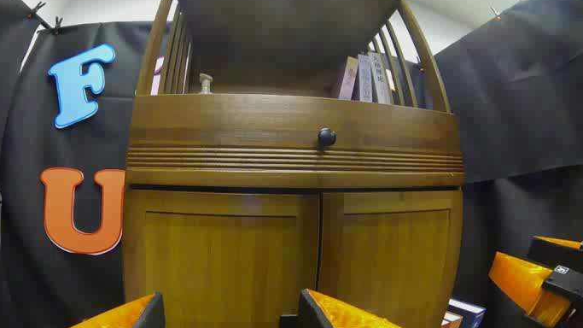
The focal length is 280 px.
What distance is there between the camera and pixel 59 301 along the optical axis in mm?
494

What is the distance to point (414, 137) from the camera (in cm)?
40.6

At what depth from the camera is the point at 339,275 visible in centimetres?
35.2

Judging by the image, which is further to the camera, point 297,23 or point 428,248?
point 297,23

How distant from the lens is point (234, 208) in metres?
0.330

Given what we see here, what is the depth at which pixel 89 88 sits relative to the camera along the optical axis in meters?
0.661

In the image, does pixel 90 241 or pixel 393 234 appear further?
pixel 90 241

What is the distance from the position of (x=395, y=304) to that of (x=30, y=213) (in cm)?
91.1

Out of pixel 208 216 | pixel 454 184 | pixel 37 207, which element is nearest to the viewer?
pixel 208 216

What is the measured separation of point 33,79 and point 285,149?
34.96 inches

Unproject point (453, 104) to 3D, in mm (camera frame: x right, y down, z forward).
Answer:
(745, -301, 1054)

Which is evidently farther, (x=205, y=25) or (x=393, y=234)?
(x=205, y=25)

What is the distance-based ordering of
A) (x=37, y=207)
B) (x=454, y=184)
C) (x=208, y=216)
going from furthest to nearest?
(x=37, y=207) → (x=454, y=184) → (x=208, y=216)

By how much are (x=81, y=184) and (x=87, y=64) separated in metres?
0.471

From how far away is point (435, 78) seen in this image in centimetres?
46.7

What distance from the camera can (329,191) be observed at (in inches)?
14.32

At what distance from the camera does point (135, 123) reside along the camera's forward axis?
0.319 meters

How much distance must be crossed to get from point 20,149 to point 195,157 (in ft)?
2.190

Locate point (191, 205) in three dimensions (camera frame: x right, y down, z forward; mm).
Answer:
(-123, 59, 318)

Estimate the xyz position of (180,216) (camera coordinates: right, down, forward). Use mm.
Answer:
(-136, 75, 313)

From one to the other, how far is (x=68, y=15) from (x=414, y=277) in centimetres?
216.1

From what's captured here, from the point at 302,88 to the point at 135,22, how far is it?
2.309 feet

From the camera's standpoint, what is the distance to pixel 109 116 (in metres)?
0.669
